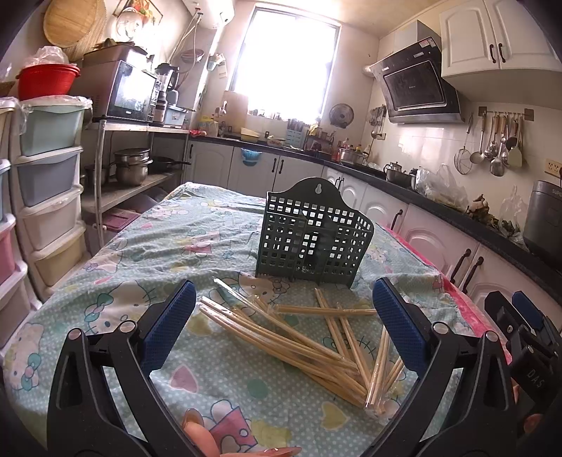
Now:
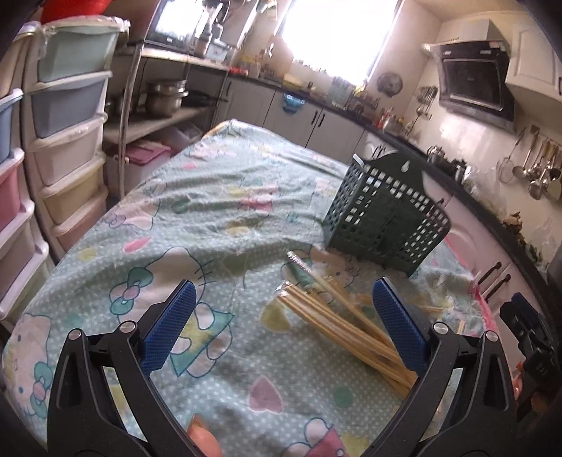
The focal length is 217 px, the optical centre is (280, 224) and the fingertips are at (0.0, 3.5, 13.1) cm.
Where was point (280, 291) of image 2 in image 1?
[201, 306]
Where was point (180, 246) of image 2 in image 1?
[131, 279]
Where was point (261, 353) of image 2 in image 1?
[184, 350]
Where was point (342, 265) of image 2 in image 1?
[270, 286]
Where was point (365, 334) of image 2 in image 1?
[285, 338]
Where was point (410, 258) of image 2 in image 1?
[343, 270]
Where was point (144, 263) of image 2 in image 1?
[107, 290]
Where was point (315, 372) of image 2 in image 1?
[228, 365]
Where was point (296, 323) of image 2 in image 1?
[217, 330]
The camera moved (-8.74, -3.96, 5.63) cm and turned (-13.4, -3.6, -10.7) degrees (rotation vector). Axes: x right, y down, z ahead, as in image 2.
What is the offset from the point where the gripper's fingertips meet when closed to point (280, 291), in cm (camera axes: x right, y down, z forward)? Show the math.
Match in image 1: (201, 306)
Lens distortion: too large to triangulate
Depth by eye: about 19.8 cm
Right of the camera: about 0.0 cm
Down from the camera: about 6.3 cm
From the fingertips = (right, down, depth) - fingertips = (0.0, 6.3, 19.8) - (0.0, 3.5, 13.1) = (0.0, 2.8, 6.7) cm
Between the fingers? no
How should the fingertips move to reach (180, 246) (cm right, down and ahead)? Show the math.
Match in image 1: (131, 279)
Lens distortion: too large to triangulate
Depth by eye: about 18.7 cm
Right of the camera: about -9.4 cm
Down from the camera: about 2.1 cm
From the fingertips = (right, down, depth) - fingertips = (-9.4, 2.1, 18.7) - (0.0, 3.5, 13.1) = (-9.4, -1.4, 5.6) cm
Between the fingers? no
